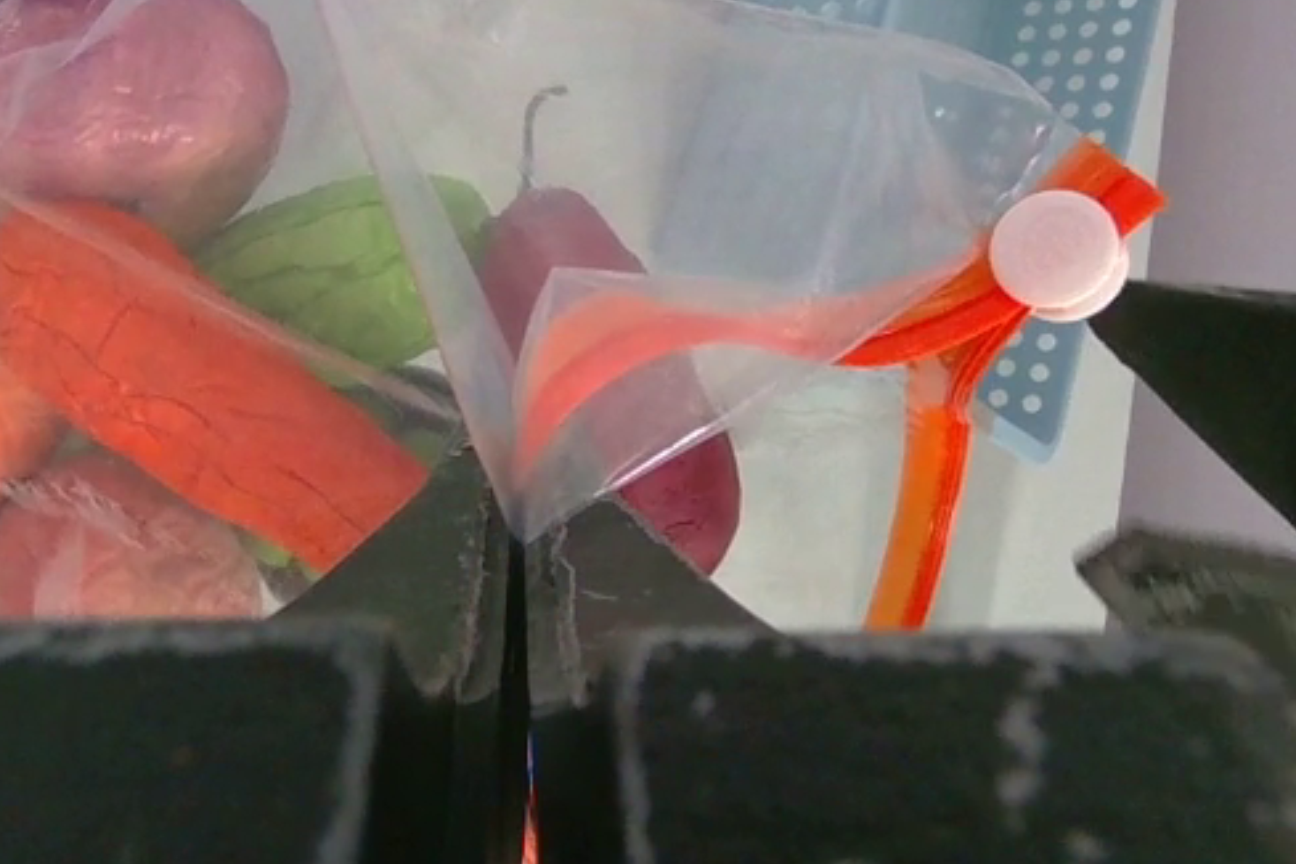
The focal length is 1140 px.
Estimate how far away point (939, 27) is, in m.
0.570
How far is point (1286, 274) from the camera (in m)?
0.777
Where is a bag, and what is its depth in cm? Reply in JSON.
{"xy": [210, 237], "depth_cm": 23.8}
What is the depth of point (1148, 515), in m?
0.820
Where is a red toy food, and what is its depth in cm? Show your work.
Position in the image: (186, 393)
Edge pixels: (123, 452), (245, 313)
Span in pixels = √((245 − 123)² + (452 − 313)²) = 185 px
Actual span ≈ 3.5 cm
Depth = focal length × actual span / span in pixels = 1140 × 3.5 / 185 = 21.6 cm
